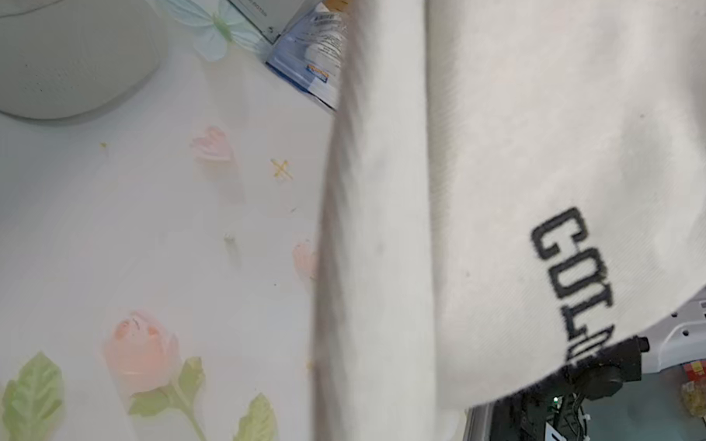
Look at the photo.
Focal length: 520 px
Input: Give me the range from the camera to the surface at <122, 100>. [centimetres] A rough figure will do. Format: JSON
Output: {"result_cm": 45}
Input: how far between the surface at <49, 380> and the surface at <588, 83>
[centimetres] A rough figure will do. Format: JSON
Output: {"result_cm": 35}
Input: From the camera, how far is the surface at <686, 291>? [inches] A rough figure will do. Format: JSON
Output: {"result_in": 5}
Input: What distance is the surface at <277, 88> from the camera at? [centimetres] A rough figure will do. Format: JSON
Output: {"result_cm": 56}
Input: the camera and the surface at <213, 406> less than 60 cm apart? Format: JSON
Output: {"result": true}
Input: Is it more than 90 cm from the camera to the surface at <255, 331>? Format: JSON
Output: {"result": false}
